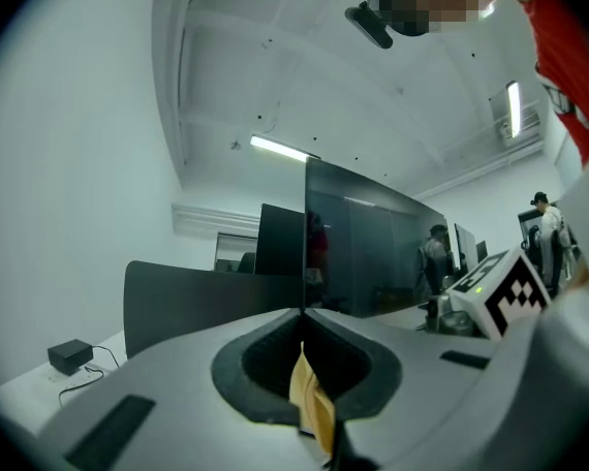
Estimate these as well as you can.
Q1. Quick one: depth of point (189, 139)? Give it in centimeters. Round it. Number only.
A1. 251

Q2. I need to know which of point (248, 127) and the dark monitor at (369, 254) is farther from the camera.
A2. point (248, 127)

